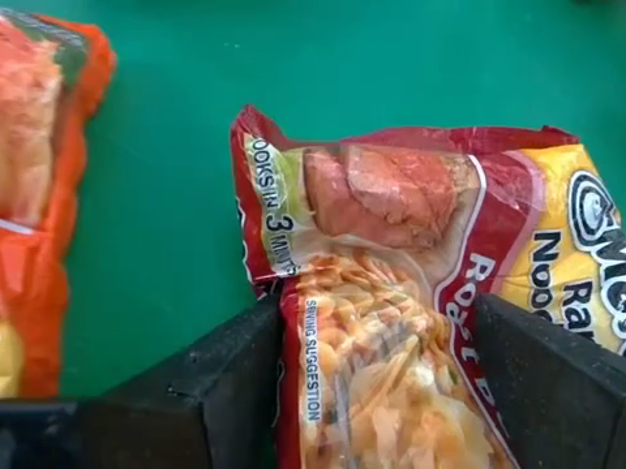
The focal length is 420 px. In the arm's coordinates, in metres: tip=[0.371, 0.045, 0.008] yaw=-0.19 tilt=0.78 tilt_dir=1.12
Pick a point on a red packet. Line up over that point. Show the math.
Red packet: at (403, 261)
Where the gripper would land: (381, 312)
Offset right in the image ≈ 0.000 m
Offset up in the image ≈ 0.008 m
Image right, in the arm's axes = (cos(yaw), sin(yaw)) = (cos(-0.19), sin(-0.19)) = (0.982, -0.189)
Image up, in the arm's axes = (-sin(yaw), cos(yaw)) = (0.189, 0.982)
Move = offset right * image right + offset up * image up = 0.000 * (0.982, -0.189) + 0.008 * (0.189, 0.982) = (0.002, 0.008) m
Target = tip + move = (0.371, 0.045) + (0.002, 0.008) = (0.373, 0.053) m
Distance to move = sqrt(0.002^2 + 0.008^2) = 0.008 m
Lined up before the move (within 0.02 m)? 0.008 < 0.02, so yes
